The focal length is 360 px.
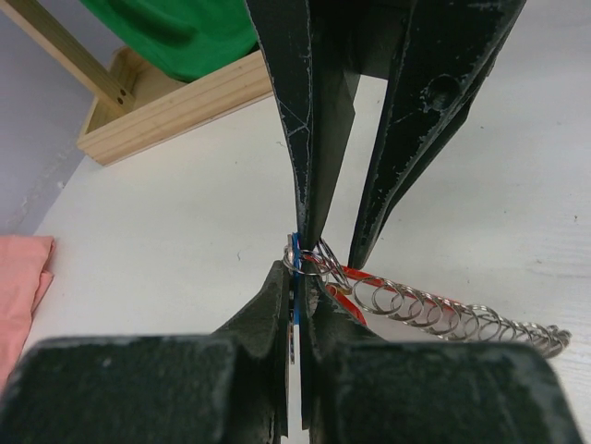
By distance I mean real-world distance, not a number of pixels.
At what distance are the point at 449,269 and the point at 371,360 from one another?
243 millimetres

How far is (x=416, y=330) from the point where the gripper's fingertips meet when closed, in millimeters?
135

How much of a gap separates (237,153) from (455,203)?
0.822 ft

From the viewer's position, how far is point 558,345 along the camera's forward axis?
0.672ft

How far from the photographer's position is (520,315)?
221 millimetres

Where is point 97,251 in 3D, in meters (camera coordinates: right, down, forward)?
(-0.250, 0.037, 0.439)

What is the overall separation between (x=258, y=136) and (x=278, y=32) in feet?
1.099

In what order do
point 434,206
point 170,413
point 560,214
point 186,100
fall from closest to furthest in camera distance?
1. point 170,413
2. point 560,214
3. point 434,206
4. point 186,100

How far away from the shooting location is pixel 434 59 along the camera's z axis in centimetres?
8.1

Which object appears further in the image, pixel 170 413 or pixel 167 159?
pixel 167 159

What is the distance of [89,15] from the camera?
59.8cm

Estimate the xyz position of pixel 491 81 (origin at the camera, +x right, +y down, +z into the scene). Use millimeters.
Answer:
(171, -125, 321)

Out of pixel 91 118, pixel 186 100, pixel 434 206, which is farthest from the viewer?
pixel 91 118

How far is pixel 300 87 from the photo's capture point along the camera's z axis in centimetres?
10.1

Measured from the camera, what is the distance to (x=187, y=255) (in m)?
0.370

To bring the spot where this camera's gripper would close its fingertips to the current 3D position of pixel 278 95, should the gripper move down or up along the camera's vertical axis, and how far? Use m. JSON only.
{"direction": "up", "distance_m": 0.056}

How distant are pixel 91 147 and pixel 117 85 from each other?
129mm

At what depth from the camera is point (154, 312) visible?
350mm

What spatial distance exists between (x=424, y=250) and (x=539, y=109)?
0.496 ft

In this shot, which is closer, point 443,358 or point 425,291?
point 443,358

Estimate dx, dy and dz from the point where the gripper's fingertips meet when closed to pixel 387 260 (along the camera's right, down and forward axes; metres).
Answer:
(0.068, 0.011, 0.127)

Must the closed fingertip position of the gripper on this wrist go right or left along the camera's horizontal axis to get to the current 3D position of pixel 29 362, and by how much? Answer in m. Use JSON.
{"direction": "left", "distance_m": 0.023}

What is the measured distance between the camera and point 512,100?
0.992ft

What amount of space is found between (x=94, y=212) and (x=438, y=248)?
444 millimetres

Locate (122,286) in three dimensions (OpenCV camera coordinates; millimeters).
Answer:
(-194, 70, 388)

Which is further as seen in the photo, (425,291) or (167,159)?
(167,159)

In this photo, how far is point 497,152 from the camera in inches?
11.18
